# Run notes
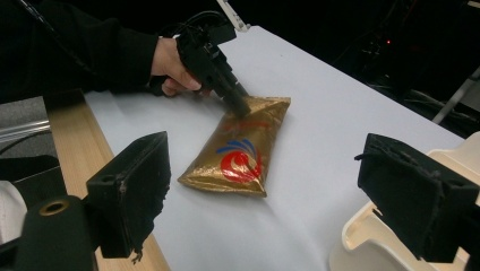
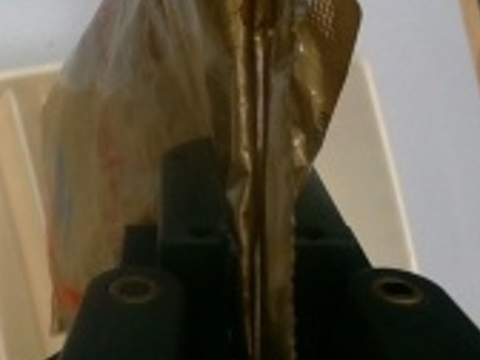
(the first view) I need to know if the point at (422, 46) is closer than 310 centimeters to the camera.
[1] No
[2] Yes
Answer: [2]
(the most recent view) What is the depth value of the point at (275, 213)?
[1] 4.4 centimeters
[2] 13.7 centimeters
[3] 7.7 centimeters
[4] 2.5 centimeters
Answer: [3]
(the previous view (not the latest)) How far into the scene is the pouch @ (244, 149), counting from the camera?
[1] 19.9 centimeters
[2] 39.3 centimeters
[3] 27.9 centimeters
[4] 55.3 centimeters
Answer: [3]
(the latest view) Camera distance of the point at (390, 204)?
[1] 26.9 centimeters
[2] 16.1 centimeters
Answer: [1]
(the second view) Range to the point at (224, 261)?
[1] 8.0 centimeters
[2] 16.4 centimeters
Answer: [1]
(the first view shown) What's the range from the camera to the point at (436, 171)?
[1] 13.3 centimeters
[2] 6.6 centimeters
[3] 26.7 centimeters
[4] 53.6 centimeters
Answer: [2]
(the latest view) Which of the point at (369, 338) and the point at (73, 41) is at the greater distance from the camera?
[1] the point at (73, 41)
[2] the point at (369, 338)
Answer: [1]
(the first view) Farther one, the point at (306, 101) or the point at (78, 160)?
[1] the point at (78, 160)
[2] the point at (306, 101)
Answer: [2]
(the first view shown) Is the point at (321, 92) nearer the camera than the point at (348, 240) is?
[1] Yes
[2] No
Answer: [2]
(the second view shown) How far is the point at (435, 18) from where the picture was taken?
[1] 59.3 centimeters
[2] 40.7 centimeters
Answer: [2]
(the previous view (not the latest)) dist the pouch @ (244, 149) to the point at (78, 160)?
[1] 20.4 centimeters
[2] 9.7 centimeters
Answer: [1]
